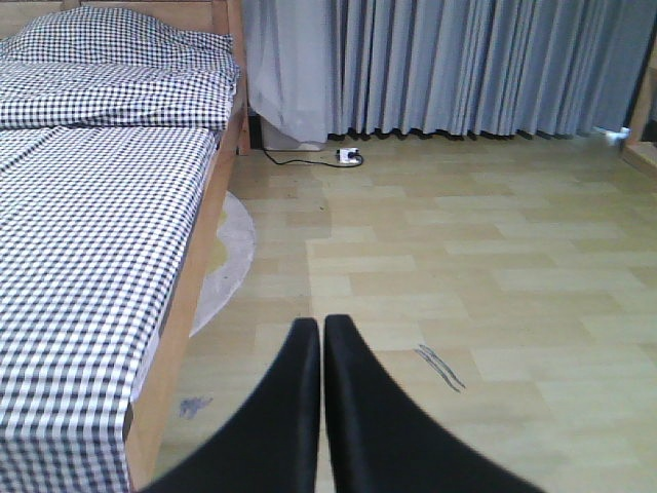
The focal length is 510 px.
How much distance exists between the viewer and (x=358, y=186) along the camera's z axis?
7.088ft

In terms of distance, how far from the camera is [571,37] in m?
2.66

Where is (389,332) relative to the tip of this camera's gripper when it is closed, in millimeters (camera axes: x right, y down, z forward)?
(193, 253, 1228)

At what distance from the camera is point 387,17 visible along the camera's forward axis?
2.38 metres

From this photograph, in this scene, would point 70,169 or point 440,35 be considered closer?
point 70,169

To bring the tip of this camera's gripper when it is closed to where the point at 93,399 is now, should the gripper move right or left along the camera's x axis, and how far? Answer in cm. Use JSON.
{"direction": "left", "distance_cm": 29.4}

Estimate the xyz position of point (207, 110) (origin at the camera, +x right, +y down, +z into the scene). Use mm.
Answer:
(-337, -357, 1581)

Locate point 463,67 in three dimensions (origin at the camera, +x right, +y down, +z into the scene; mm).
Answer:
(712, -768, 2485)

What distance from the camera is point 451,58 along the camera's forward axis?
2461mm

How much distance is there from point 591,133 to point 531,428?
232.6 cm

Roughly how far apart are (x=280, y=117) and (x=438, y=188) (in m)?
0.78

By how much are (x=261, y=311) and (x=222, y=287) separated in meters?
0.17

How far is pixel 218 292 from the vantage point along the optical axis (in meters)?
1.48

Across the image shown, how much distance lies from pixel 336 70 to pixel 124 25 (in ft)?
3.10

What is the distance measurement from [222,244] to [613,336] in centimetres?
128.9

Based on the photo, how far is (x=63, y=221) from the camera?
40.76 inches

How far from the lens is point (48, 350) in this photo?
733 millimetres

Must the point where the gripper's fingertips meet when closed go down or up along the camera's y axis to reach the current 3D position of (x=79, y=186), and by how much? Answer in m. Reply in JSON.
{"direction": "up", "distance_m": 0.120}

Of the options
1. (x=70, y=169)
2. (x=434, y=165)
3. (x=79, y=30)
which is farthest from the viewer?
(x=434, y=165)

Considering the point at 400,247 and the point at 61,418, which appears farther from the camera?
the point at 400,247

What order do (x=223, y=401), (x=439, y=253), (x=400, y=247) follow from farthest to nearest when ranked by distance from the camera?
(x=439, y=253), (x=400, y=247), (x=223, y=401)

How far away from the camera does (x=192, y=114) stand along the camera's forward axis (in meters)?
1.57

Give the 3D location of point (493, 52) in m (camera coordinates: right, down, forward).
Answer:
(0.839, -0.820, 2.436)

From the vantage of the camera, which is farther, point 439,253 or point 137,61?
point 137,61

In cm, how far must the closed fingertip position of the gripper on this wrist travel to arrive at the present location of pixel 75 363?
70.2

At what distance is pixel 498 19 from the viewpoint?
237.9 cm

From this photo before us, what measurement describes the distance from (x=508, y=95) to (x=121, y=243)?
217.4cm
